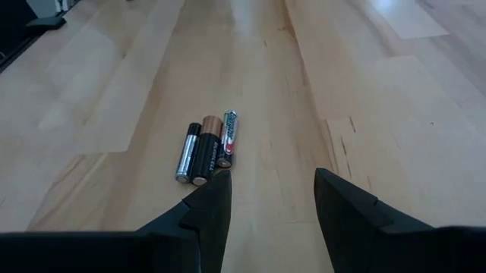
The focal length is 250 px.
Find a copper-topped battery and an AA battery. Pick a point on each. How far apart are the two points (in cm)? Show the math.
Copper-topped battery: pixel (211, 121), depth ≈ 16.7 cm
AA battery: pixel (208, 143), depth ≈ 15.6 cm
Offset across the image ≈ 1.5 cm
Depth offset = 16.7 − 15.6 = 1.1 cm
Total distance = √(offset across the image² + depth offset²) = √(1.5² + 1.1²) = 1.9 cm
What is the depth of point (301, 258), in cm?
11.7
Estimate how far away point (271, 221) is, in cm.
13.0
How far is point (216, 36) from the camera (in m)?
0.270
